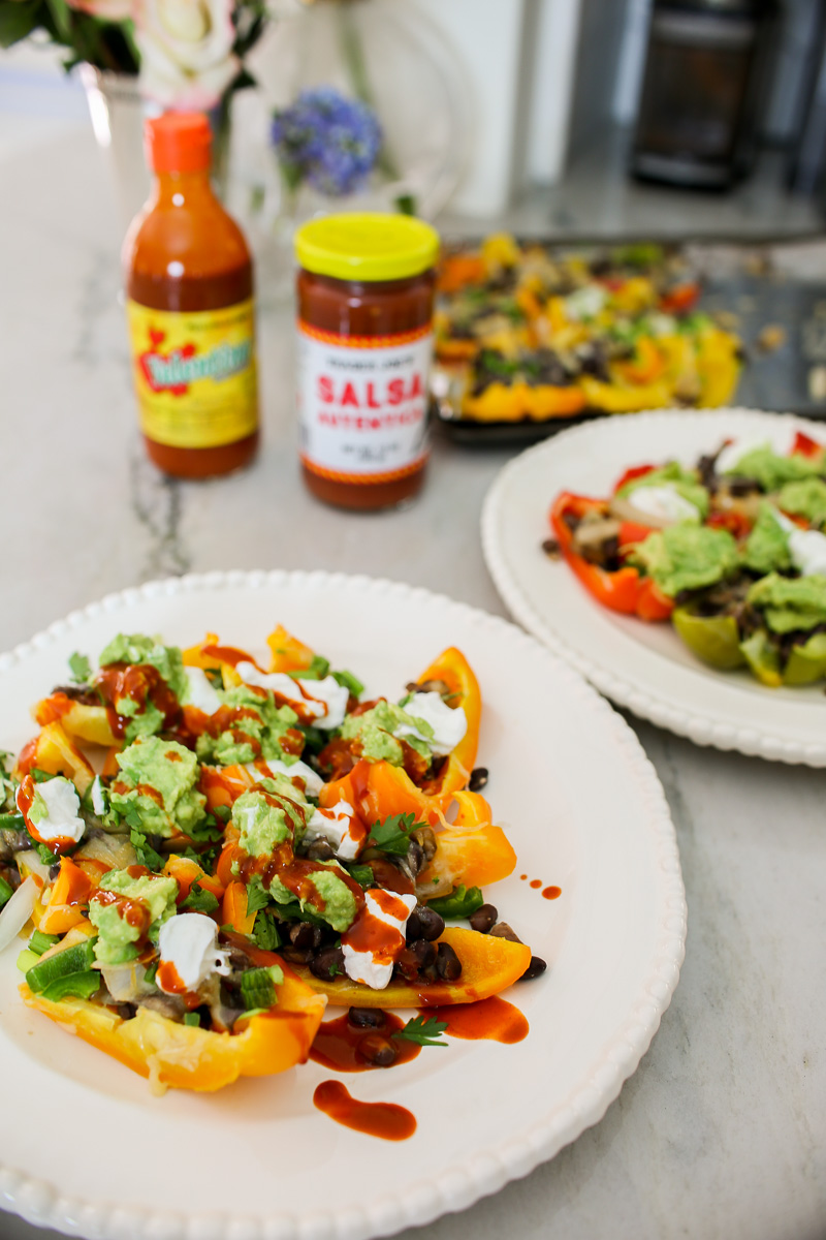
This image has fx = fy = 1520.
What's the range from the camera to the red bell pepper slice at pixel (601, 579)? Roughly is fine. Approximately 69 centimeters.
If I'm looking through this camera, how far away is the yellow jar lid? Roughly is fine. It's about 72 centimeters away.
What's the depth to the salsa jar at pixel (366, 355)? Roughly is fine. Roughly 72 centimeters.
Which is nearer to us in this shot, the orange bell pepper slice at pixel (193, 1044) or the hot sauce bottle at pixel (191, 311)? The orange bell pepper slice.
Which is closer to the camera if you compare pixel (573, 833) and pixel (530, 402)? It's pixel (573, 833).
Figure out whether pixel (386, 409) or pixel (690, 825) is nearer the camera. Closer: pixel (690, 825)
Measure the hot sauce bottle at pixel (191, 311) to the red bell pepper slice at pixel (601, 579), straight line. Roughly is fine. approx 23 centimeters
